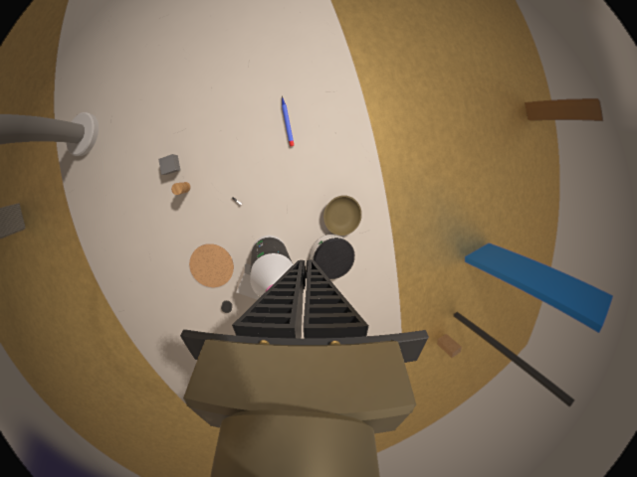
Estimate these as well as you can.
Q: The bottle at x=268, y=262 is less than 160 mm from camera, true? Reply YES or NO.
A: NO
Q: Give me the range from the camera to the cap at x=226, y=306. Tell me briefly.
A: Looks like 424 mm.
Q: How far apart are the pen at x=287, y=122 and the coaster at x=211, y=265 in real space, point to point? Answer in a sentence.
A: It comes to 299 mm.
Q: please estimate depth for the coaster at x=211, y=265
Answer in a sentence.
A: I'd say 406 mm.
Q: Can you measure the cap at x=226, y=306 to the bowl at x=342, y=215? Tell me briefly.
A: About 296 mm apart.
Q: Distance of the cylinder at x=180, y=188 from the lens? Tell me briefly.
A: Around 316 mm.
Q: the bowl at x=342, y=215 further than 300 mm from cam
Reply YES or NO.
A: YES
